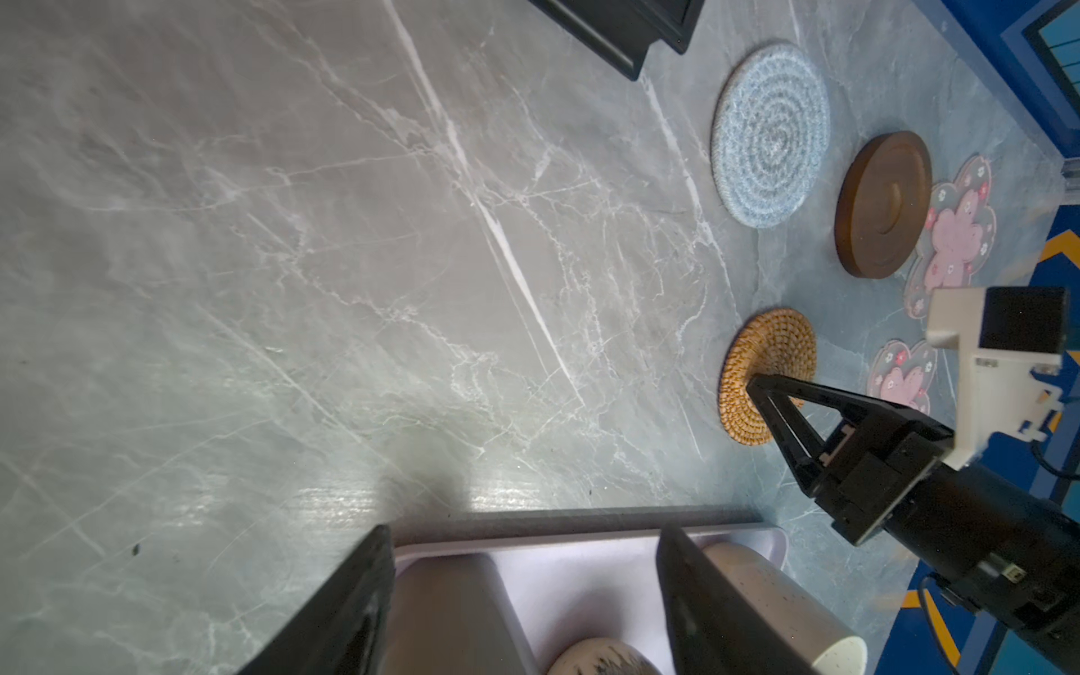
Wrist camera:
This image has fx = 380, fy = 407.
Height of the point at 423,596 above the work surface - 1.0 in.
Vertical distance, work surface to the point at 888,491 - 4.2 in.
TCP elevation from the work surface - 4.8 in.
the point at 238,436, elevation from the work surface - 0.0 in.
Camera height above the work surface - 7.7 in.
